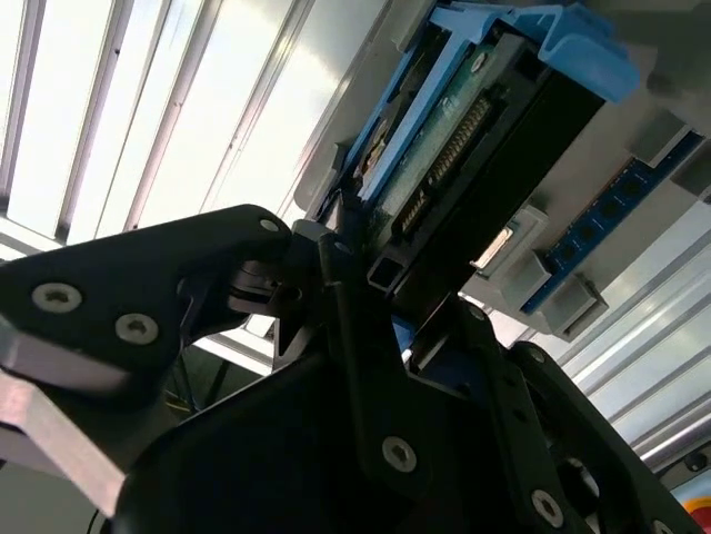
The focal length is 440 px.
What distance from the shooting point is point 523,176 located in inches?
3.68

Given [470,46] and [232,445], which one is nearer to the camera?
[232,445]

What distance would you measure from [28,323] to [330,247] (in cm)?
6.7

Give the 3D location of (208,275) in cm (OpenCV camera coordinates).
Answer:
(-3.1, 0.2, 9.3)

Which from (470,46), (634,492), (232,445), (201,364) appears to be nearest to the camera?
(232,445)

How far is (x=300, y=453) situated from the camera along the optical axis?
0.066 m

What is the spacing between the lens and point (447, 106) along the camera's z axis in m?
0.117

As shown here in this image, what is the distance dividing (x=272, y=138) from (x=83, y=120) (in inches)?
4.44

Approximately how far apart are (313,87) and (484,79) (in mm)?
163

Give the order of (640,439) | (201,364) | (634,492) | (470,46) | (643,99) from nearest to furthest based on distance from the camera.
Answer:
1. (634,492)
2. (470,46)
3. (643,99)
4. (640,439)
5. (201,364)

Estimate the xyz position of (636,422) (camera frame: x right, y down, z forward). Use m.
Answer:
(0.237, 0.132, 0.366)

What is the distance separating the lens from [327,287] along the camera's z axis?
0.326 feet

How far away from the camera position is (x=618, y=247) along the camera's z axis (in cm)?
27.5

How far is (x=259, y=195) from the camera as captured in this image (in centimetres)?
27.7

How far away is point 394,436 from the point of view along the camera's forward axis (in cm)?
6.7

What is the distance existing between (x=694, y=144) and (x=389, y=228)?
194 mm

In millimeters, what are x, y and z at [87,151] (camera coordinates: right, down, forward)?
(-164, -69, 269)

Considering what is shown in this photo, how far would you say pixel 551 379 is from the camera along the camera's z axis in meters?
0.110

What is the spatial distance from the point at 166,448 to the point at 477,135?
0.267 feet

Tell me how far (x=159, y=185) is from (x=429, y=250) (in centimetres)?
22.7

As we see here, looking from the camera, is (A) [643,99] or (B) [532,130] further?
(A) [643,99]

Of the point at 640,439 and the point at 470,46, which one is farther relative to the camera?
the point at 640,439

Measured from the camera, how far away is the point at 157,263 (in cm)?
8.2
